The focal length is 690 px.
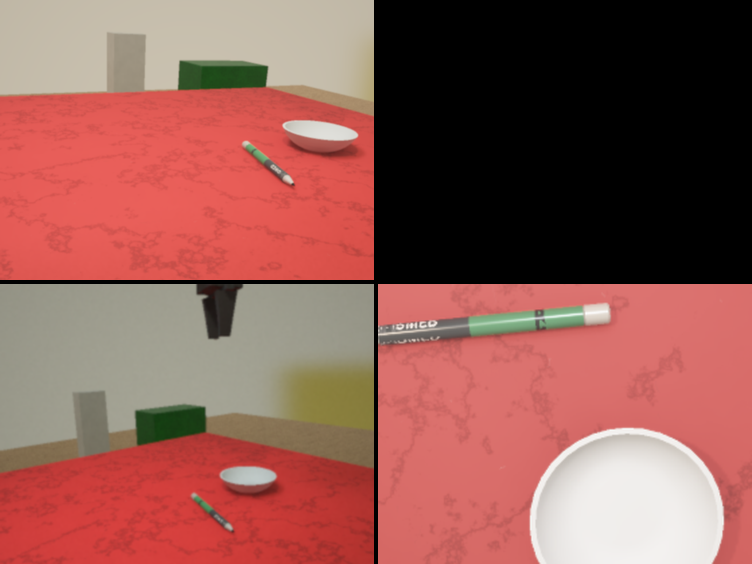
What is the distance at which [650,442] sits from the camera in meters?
0.367

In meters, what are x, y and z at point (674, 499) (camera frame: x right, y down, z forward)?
(0.062, 0.042, 0.386)

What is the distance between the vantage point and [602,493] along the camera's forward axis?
1.270 ft

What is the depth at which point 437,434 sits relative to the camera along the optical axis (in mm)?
386

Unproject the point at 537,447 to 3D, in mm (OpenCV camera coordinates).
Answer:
(-15, 13, 387)

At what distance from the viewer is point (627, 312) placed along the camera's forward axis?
1.225ft

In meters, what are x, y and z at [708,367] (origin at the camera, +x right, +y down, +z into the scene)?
(0.079, -0.031, 0.379)

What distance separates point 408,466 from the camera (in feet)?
1.276

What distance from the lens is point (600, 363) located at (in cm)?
37.8

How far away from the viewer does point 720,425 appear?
0.384 m

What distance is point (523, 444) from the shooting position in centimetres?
38.7

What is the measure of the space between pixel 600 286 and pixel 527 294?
3.9 centimetres

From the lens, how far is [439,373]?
0.380 meters
